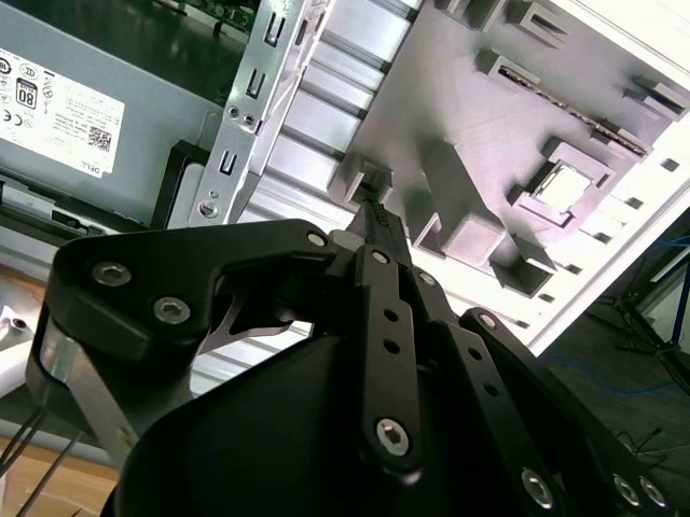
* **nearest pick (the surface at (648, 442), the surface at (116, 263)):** The surface at (116, 263).
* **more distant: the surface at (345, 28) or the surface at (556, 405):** The surface at (345, 28).
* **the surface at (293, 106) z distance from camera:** 345 mm.
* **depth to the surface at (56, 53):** 183 mm.
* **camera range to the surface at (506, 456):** 69 mm.
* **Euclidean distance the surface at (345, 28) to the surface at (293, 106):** 70 mm.
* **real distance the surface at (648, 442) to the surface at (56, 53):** 2475 mm.
